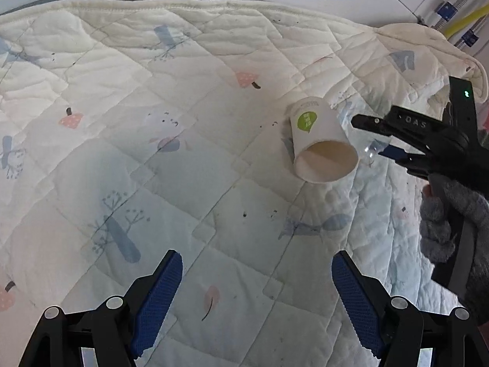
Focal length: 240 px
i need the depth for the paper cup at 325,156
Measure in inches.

10.6 inches

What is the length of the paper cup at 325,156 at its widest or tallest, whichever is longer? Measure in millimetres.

101 millimetres

